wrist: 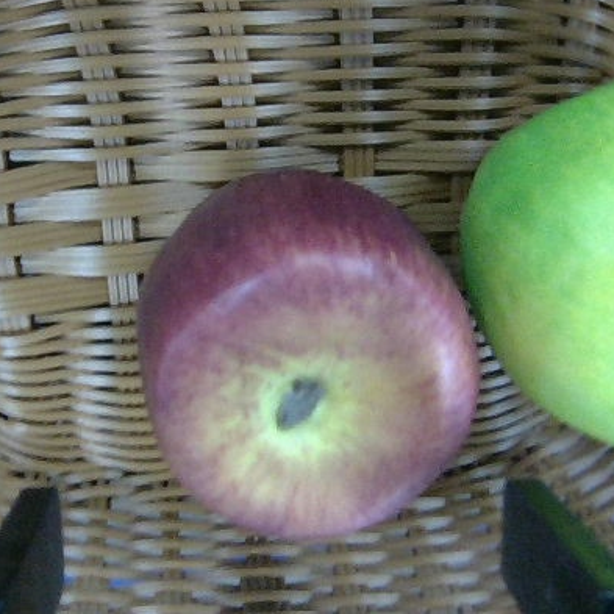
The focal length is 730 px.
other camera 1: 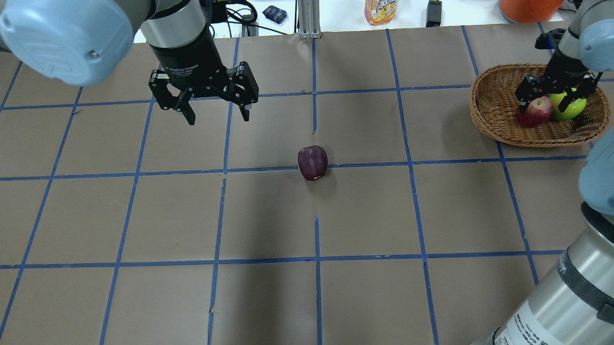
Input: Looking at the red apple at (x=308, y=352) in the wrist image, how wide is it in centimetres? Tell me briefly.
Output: About 6.7cm, judging by the image.
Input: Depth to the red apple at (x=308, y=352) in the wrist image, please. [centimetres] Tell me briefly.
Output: 13.9cm or so.
